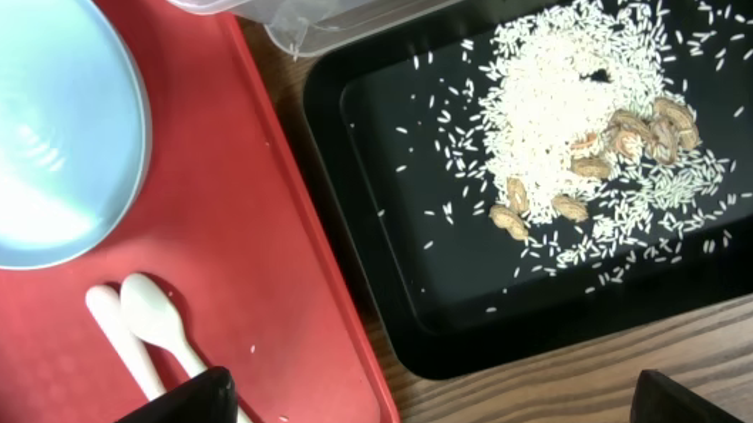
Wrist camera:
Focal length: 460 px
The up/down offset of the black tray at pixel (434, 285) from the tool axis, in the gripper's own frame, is 8.5cm down.
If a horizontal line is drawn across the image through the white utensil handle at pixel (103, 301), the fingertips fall below it.
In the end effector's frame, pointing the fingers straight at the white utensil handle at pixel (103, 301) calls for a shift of 21.5cm left and 10.0cm down.
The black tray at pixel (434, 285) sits 19.3cm from the gripper's fingertips.
